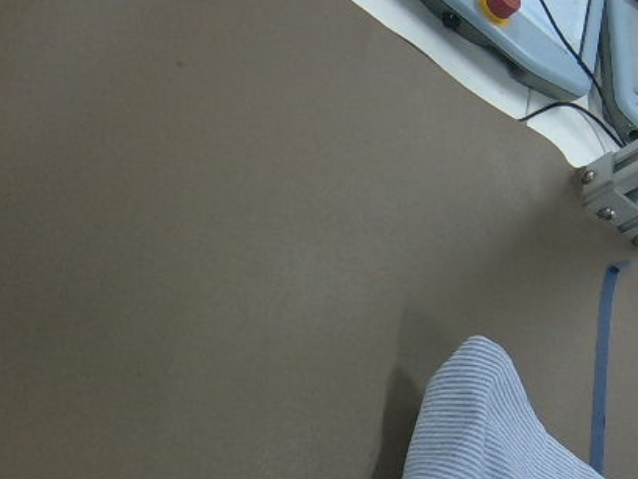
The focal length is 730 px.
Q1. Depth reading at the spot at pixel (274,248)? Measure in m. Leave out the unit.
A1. 0.319

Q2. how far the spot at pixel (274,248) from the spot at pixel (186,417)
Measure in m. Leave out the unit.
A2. 0.088

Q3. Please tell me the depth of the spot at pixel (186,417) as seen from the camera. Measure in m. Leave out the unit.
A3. 0.263

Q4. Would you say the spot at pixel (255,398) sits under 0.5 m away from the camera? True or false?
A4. True.

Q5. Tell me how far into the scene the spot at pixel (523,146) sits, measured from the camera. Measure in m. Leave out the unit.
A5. 0.452

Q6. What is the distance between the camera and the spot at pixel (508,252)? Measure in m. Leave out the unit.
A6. 0.405

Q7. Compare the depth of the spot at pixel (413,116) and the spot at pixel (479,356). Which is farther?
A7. spot at pixel (413,116)

